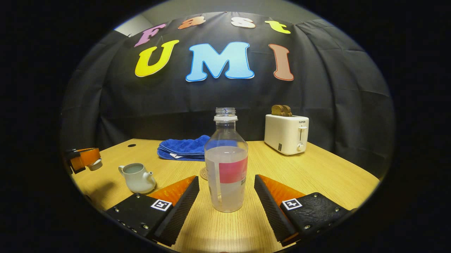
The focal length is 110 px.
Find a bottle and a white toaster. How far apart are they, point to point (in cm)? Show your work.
Bottle: pixel (226, 146), depth ≈ 12.1 cm
White toaster: pixel (285, 128), depth ≈ 36.2 cm
Gap in the image plane ≈ 21.3 cm
Depth gap = 36.2 - 12.1 = 24.1 cm
Total distance = √(gap in the image plane² + depth gap²) = √(21.3² + 24.1²) = 32.2 cm
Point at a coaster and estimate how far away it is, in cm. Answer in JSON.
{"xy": [202, 173], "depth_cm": 27.4}
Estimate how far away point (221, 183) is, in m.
0.12
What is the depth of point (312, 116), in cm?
53.6
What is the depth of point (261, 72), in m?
0.51
